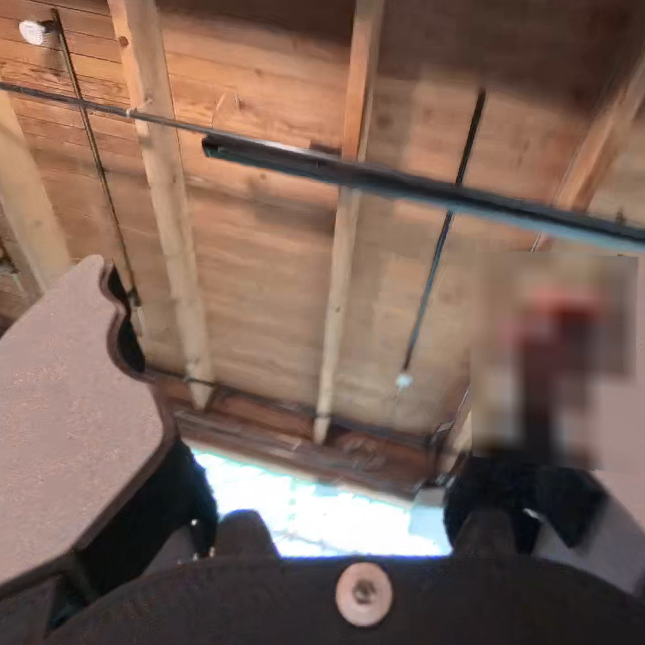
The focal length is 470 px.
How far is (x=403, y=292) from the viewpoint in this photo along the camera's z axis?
348.1 centimetres

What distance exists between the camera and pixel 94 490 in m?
0.070

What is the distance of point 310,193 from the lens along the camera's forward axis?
309.9cm

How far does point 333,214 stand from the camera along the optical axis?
124.83 inches

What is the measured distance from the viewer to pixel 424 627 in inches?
1.97

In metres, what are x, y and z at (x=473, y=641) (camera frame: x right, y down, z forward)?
(0.015, 0.030, 0.049)

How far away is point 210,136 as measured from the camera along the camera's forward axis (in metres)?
2.598

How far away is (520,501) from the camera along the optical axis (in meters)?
0.107

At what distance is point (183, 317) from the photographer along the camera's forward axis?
404.2 centimetres

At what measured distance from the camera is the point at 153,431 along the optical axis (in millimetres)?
76

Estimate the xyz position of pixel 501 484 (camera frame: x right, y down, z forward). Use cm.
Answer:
(4.1, 3.6, 11.0)
